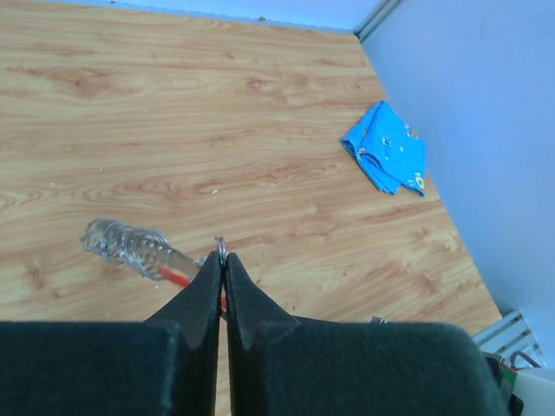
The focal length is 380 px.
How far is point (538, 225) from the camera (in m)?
0.693
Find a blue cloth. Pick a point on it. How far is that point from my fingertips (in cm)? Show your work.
Where the fingertips would meet: pixel (223, 258), depth: about 14.9 cm
Blue cloth: pixel (388, 152), depth: about 75.1 cm
Ahead = object depth - fingertip depth = 75.1 - 14.9 = 60.2 cm
Right of the fingertips: about 32.9 cm
Down from the fingertips: about -13.9 cm
Total distance = sqrt(ahead^2 + right^2 + down^2) = sqrt(60.2^2 + 32.9^2 + (-13.9)^2) = 70.0 cm
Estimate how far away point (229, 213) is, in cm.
55.9
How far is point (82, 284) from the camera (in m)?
0.436
